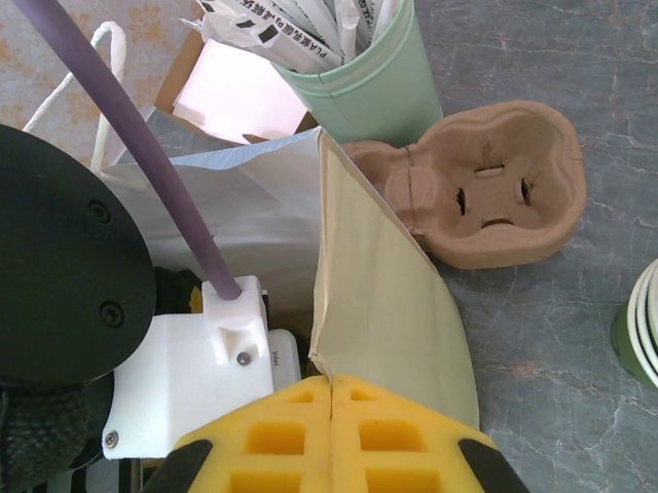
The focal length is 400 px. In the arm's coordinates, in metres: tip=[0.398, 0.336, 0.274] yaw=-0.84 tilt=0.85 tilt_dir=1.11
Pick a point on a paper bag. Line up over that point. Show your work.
Paper bag: pixel (368, 300)
Going straight down, the gripper lands at: (458, 381)
Error right in the image ≈ 0.002 m
Error up in the image ≈ 0.025 m
Image right, in the arm's axes = (cos(yaw), sin(yaw)) = (cos(-0.84), sin(-0.84)) = (0.667, -0.745)
Image up, in the arm's axes = (-sin(yaw), cos(yaw)) = (0.745, 0.667)
Move = error right · image right + error up · image up = 0.002 · (0.667, -0.745) + 0.025 · (0.745, 0.667) = (0.020, 0.015) m
New position = tip + move = (0.398, 0.336) + (0.020, 0.015) = (0.418, 0.351) m
Length of the move = √(0.020² + 0.015²) = 0.025 m
Lined up before the move (within 0.02 m)? 0.025 ≥ 0.02, so no
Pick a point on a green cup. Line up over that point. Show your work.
Green cup: pixel (380, 97)
Going straight down, the gripper lands at: (458, 381)
Error right in the image ≈ -0.022 m
Error up in the image ≈ 0.189 m
Image right, in the arm's axes = (cos(yaw), sin(yaw)) = (cos(-0.84), sin(-0.84)) = (0.667, -0.745)
Image up, in the arm's axes = (-sin(yaw), cos(yaw)) = (0.745, 0.667)
Move = error right · image right + error up · image up = -0.022 · (0.667, -0.745) + 0.189 · (0.745, 0.667) = (0.126, 0.142) m
New position = tip + move = (0.398, 0.336) + (0.126, 0.142) = (0.524, 0.478) m
Length of the move = √(0.126² + 0.142²) = 0.190 m
Lined up before the move (within 0.02 m)? 0.190 ≥ 0.02, so no
